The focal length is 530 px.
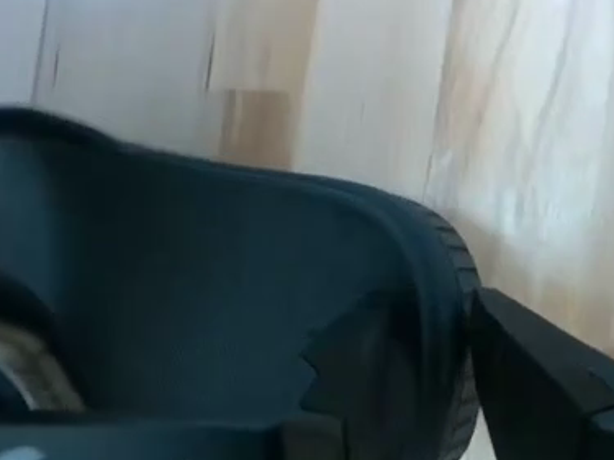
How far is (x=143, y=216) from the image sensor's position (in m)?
0.16

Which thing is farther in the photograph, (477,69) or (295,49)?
(295,49)

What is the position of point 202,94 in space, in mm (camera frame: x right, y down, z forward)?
(-35, -46, 187)

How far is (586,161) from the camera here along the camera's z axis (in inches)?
4.78

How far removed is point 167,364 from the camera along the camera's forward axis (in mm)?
154

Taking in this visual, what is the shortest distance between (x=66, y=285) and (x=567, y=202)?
145 millimetres

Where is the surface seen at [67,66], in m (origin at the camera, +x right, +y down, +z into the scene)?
(-0.094, -0.065, 0.224)

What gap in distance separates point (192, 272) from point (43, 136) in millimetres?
70

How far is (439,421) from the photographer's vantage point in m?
0.11

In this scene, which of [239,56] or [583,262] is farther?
[239,56]

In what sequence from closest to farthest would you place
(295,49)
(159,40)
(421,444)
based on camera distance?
(421,444) < (295,49) < (159,40)

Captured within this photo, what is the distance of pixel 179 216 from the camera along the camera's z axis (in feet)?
0.51

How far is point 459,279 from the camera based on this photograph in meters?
0.12

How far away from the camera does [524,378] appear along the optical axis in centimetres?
6.9

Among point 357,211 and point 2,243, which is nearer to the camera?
point 357,211

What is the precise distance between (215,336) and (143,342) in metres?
0.02

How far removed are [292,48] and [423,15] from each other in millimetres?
44

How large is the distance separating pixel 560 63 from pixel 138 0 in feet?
0.51

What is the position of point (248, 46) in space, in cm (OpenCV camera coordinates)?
(-1.9, -6.1, 17.8)

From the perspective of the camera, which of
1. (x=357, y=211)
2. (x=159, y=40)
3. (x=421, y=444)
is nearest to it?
(x=421, y=444)

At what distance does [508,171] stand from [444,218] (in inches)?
0.82

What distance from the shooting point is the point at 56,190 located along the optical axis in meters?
0.17

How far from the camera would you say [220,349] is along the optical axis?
147mm
